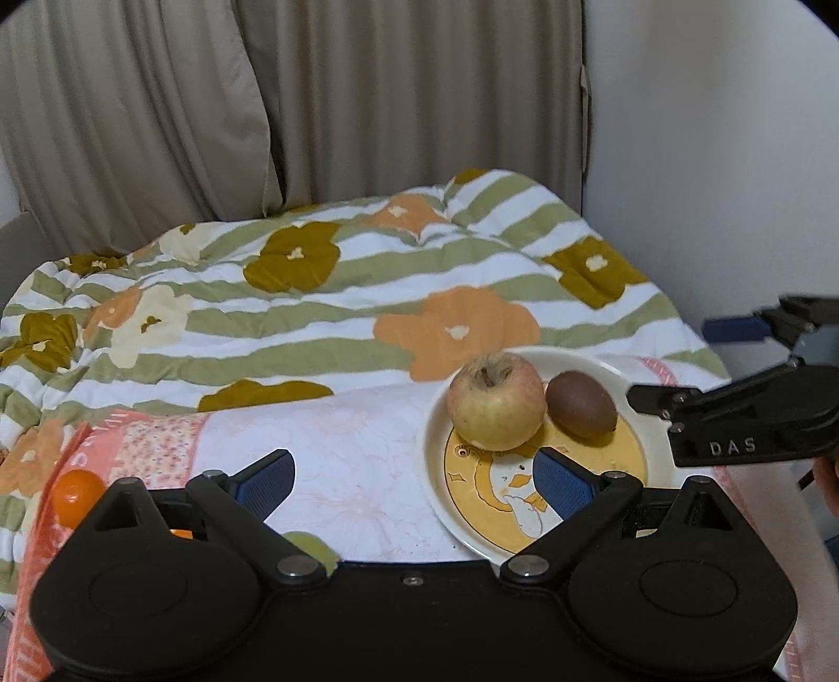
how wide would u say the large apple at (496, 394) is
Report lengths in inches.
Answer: Probably around 2.7 in.
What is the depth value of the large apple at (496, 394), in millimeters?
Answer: It's about 262 mm away.
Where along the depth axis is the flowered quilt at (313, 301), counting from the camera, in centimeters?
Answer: It's about 78.9 cm away.
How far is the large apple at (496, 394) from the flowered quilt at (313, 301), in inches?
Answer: Around 24.0 in.
